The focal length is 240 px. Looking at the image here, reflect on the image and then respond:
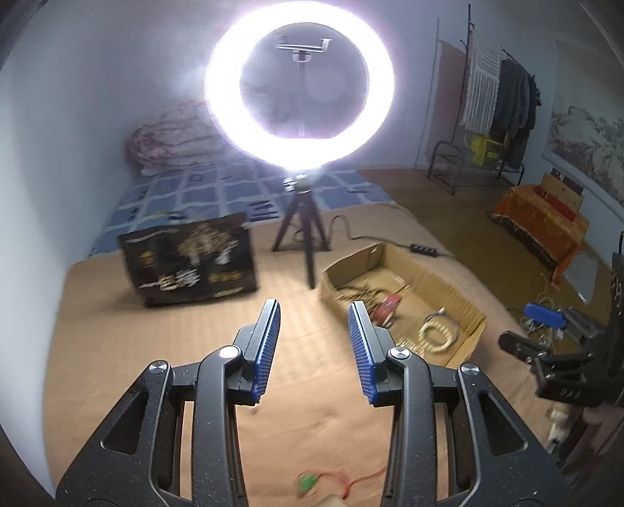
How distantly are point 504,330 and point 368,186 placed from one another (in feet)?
2.196

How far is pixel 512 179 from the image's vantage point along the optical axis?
224.5cm

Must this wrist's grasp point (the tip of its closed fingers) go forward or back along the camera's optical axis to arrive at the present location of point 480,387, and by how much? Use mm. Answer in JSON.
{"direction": "back", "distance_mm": 76}

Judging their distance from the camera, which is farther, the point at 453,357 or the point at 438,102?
the point at 438,102

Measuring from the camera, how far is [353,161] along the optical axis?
186.4 centimetres

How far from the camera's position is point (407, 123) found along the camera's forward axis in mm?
1785

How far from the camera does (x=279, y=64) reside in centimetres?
114.2

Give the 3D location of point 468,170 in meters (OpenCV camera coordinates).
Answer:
(1.719, -0.834, 2.161)

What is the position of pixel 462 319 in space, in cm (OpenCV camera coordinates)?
(26.9, 13.2, 35.6)

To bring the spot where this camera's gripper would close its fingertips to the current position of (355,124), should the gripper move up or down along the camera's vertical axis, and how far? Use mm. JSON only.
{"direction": "up", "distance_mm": 215}

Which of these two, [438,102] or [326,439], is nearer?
[326,439]

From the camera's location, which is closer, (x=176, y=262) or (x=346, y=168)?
(x=176, y=262)

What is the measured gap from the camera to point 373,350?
82mm

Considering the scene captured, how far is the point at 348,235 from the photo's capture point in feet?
1.924

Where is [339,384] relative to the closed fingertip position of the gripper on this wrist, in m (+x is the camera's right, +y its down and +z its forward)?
(0.038, 0.161, 0.168)

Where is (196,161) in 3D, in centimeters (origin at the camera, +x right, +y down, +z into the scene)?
(-53.3, -38.9, 96.9)

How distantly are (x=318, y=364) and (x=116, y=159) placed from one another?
1036 mm

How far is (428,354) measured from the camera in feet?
1.068

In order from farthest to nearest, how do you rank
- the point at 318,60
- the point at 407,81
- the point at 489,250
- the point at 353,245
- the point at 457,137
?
1. the point at 457,137
2. the point at 407,81
3. the point at 318,60
4. the point at 489,250
5. the point at 353,245

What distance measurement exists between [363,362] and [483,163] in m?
2.388

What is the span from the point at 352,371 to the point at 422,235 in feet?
1.428

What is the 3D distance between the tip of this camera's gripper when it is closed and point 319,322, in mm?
272

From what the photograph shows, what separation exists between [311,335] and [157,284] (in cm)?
28.0

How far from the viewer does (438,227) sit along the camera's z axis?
4.285ft

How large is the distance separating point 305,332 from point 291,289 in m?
0.098

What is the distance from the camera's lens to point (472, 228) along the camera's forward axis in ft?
4.339

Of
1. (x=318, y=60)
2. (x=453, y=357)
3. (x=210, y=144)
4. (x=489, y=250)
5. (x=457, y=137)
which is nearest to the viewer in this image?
(x=453, y=357)
